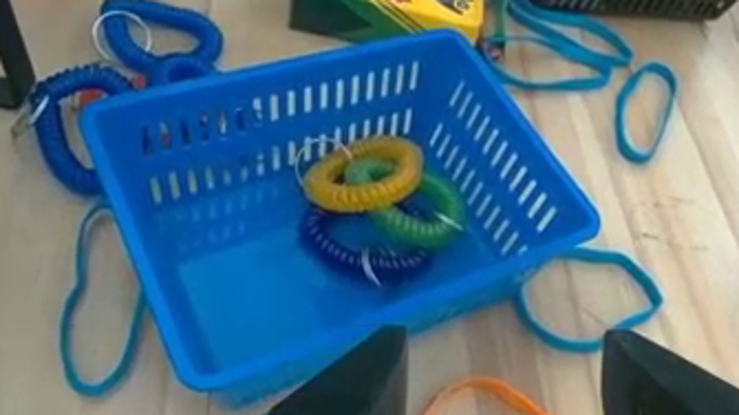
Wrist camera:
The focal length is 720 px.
Query: Which side should I shove the blue coil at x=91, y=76 from, left or right, so it slides out of the frame across the more distant side edge? Return JSON.
Result: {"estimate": "left"}
Query: Which half of the frame is the better place to drop a tool that must not touch the blue coil, right or left? Return JSON.
Result: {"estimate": "right"}
